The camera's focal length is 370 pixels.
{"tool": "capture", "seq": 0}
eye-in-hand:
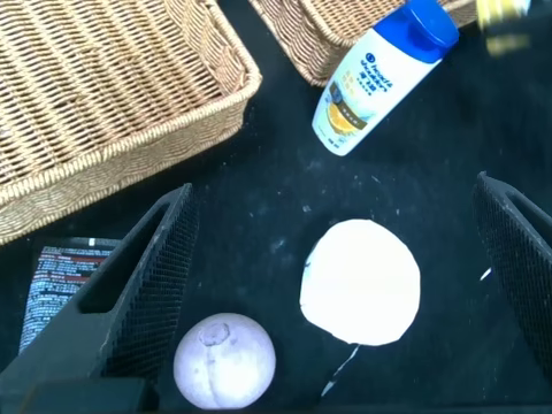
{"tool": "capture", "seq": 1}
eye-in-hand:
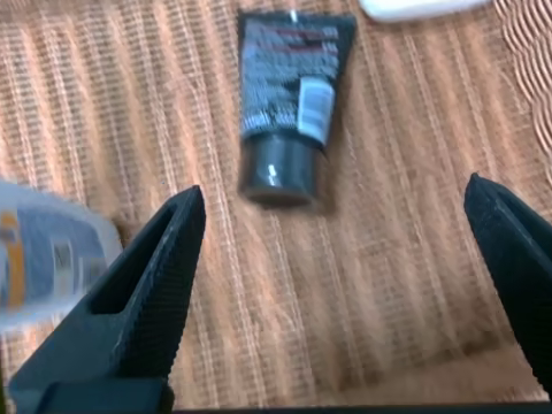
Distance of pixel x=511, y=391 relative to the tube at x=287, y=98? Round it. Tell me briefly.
Close to 0.19 metres.

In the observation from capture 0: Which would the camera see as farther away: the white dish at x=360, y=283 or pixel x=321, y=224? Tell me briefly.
Farther: pixel x=321, y=224

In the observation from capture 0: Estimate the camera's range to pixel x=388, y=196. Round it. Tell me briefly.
About 0.38 metres from the camera.

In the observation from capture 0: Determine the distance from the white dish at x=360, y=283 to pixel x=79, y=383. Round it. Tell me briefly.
It comes to 0.26 metres.

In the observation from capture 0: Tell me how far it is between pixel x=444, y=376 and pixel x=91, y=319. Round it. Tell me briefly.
About 0.35 metres, straight-line.

